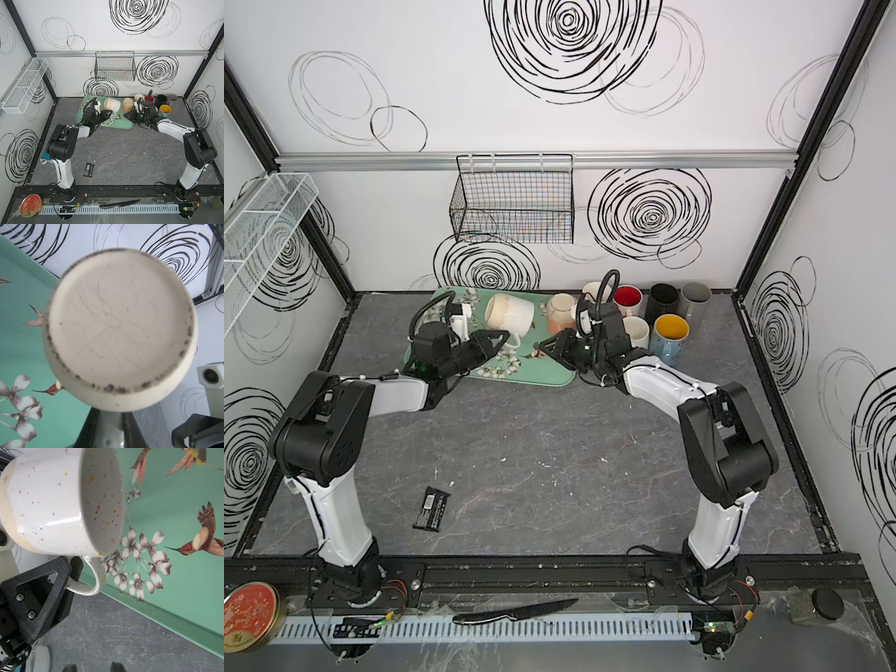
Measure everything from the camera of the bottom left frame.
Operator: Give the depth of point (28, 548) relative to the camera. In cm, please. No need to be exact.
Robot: I'd estimate 14 cm.
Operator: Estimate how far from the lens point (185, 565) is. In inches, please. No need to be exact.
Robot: I'd say 9 in.
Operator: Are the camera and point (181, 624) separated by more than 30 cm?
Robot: no
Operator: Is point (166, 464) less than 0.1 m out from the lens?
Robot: no
